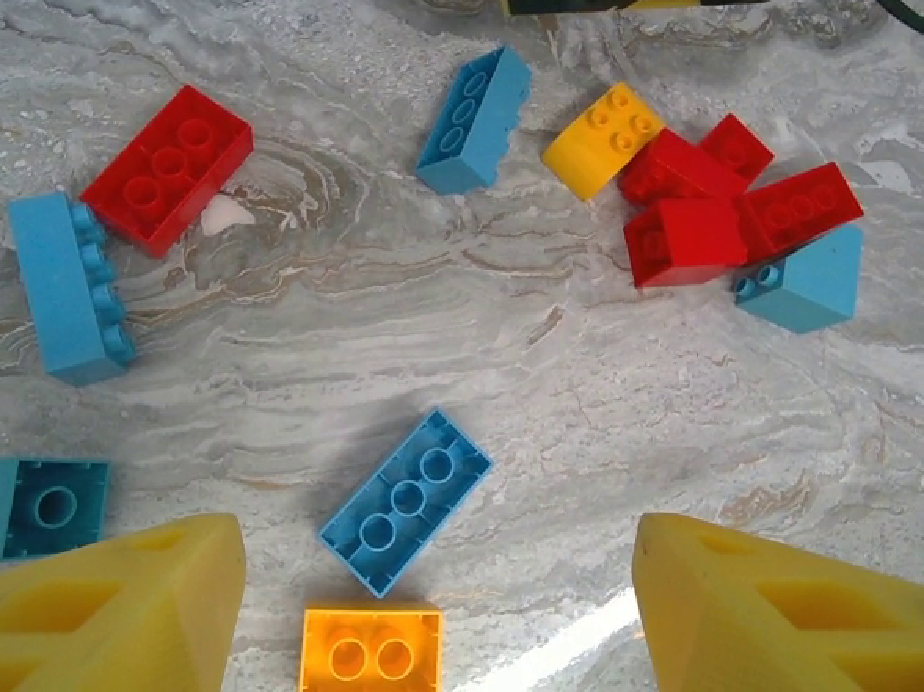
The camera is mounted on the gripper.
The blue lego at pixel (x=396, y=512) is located 141 mm from the end effector's fingertips.
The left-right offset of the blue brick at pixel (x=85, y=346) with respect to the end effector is 118 mm left.
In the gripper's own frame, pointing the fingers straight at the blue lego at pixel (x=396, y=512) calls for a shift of 15 mm left and 92 mm down.
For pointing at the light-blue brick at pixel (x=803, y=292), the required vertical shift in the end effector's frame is down.
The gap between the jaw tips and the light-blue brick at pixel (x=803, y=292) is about 251 mm.
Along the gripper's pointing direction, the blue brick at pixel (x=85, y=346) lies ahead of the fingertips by 111 mm.
